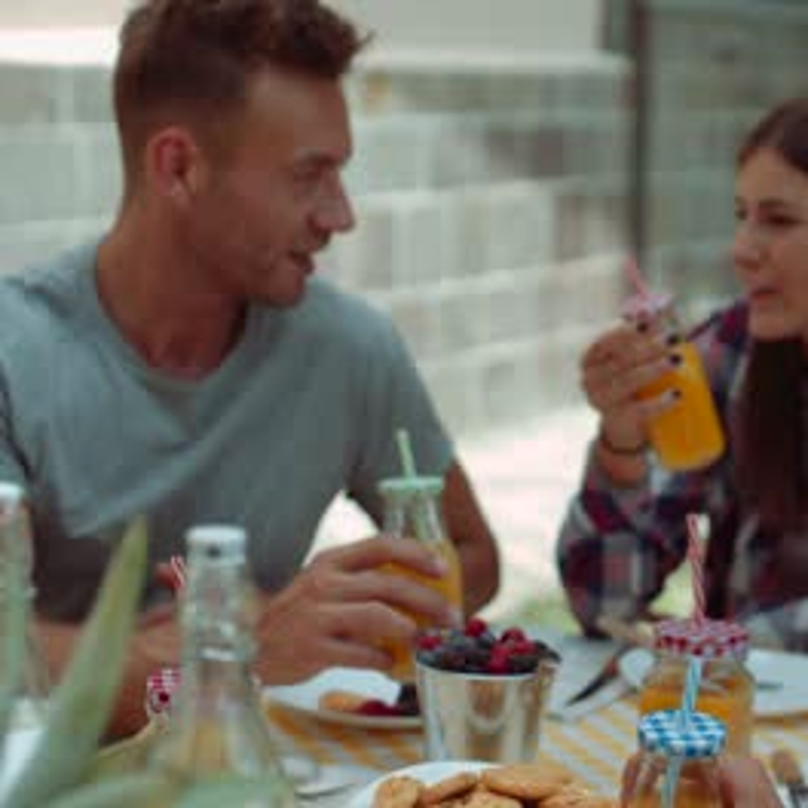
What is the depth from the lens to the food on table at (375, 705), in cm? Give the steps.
Edges: (319, 700), (418, 700)
Physical size across the line of sight ≈ 6.1 cm
Size in the image = 418 − 319 = 99 px
Focal length ≈ 3080 px
Depth = focal length × physical size ÷ size in the image = 3080 × 6.1 ÷ 99 = 189.8 cm
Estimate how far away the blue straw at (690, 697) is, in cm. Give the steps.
Edges: (696, 656), (684, 729)
Physical size across the line of sight ≈ 4.0 cm
Size in the image = √((696 − 684)² + (729 − 656)²) = 74 px
Depth = focal length × physical size ÷ size in the image = 3080 × 4.0 ÷ 74 = 166.5 cm
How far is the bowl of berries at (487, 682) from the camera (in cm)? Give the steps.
Edges: (478, 617), (478, 760)
Physical size across the line of sight ≈ 8.2 cm
Size in the image = 760 − 617 = 143 px
Depth = focal length × physical size ÷ size in the image = 3080 × 8.2 ÷ 143 = 176.6 cm
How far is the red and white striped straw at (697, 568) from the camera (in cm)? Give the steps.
Edges: (697, 514), (697, 622)
Physical size across the line of sight ≈ 6.4 cm
Size in the image = 622 − 514 = 108 px
Depth = focal length × physical size ÷ size in the image = 3080 × 6.4 ÷ 108 = 182.5 cm
